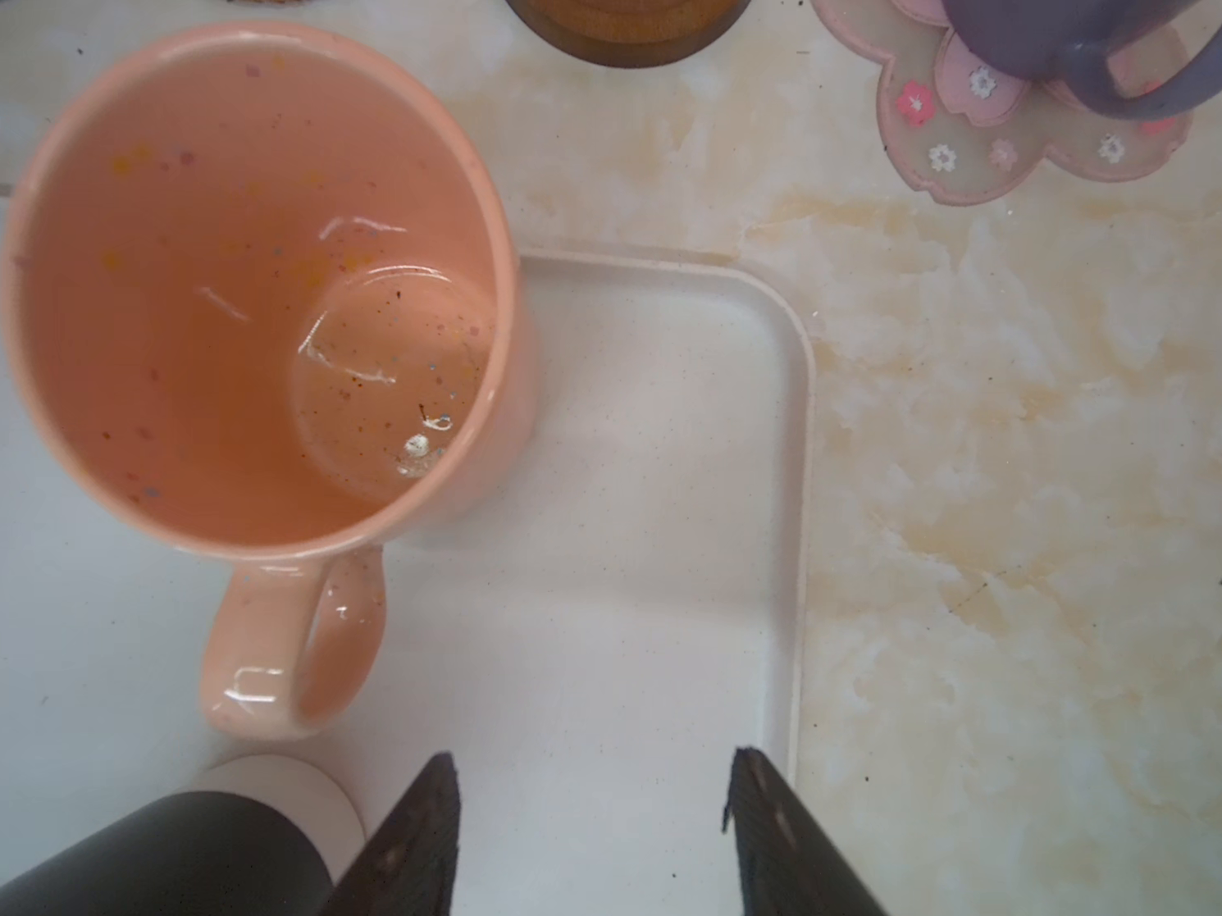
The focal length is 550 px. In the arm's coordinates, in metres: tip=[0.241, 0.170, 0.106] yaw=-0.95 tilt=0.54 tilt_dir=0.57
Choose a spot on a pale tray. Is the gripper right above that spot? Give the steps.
Pale tray: at (589, 656)
Spot straight below the gripper: (582, 658)
Offset right in the picture ≈ 0.001 m
Offset up in the picture ≈ 0.000 m
Picture right, in the arm's axes = (cos(yaw), sin(yaw)) = (cos(-0.95), sin(-0.95)) = (0.582, -0.813)
Picture up, in the arm's axes = (-sin(yaw), cos(yaw)) = (0.813, 0.582)
Move = offset right · picture right + offset up · picture up = 0.001 · (0.582, -0.813) + 0.000 · (0.813, 0.582) = (0.001, -0.001) m
Target = tip + move = (0.241, 0.170) + (0.001, -0.001) = (0.242, 0.169) m
Distance to move = √(0.001² + (-0.001)²) = 0.001 m
Lined up (within 0.02 m)? 0.001 < 0.02, so yes
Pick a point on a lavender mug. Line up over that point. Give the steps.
Lavender mug: at (1037, 37)
Spot straight below the gripper: (582, 658)
Offset right in the picture ≈ 0.150 m
Offset up in the picture ≈ 0.195 m
Picture right, in the arm's axes = (cos(yaw), sin(yaw)) = (cos(-0.95), sin(-0.95)) = (0.582, -0.813)
Picture up, in the arm's axes = (-sin(yaw), cos(yaw)) = (0.813, 0.582)
Move = offset right · picture right + offset up · picture up = 0.150 · (0.582, -0.813) + 0.195 · (0.813, 0.582) = (0.246, -0.008) m
Target = tip + move = (0.241, 0.170) + (0.246, -0.008) = (0.487, 0.162) m
Distance to move = √(0.246² + (-0.008)²) = 0.246 m
Lined up before moving (within 0.02 m)? 0.246 ≥ 0.02, so no
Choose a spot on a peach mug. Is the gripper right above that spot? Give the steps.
Peach mug: at (310, 280)
Spot straight below the gripper: (582, 658)
Offset right in the picture ≈ -0.085 m
Offset up in the picture ≈ 0.111 m
Picture right, in the arm's axes = (cos(yaw), sin(yaw)) = (cos(-0.95), sin(-0.95)) = (0.582, -0.813)
Picture up, in the arm's axes = (-sin(yaw), cos(yaw)) = (0.813, 0.582)
Move = offset right · picture right + offset up · picture up = -0.085 · (0.582, -0.813) + 0.111 · (0.813, 0.582) = (0.041, 0.134) m
Target = tip + move = (0.241, 0.170) + (0.041, 0.134) = (0.282, 0.304) m
Distance to move = √(0.041² + 0.134²) = 0.140 m
Lined up (within 0.02 m)? 0.140 ≥ 0.02, so no
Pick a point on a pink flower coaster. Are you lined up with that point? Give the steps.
Pink flower coaster: at (972, 126)
Spot straight below the gripper: (582, 658)
Offset right in the picture ≈ 0.144 m
Offset up in the picture ≈ 0.182 m
Picture right, in the arm's axes = (cos(yaw), sin(yaw)) = (cos(-0.95), sin(-0.95)) = (0.582, -0.813)
Picture up, in the arm's axes = (-sin(yaw), cos(yaw)) = (0.813, 0.582)
Move = offset right · picture right + offset up · picture up = 0.144 · (0.582, -0.813) + 0.182 · (0.813, 0.582) = (0.232, -0.011) m
Target = tip + move = (0.241, 0.170) + (0.232, -0.011) = (0.473, 0.159) m
Distance to move = √(0.232² + (-0.011)²) = 0.232 m
Lined up (within 0.02 m)? 0.232 ≥ 0.02, so no
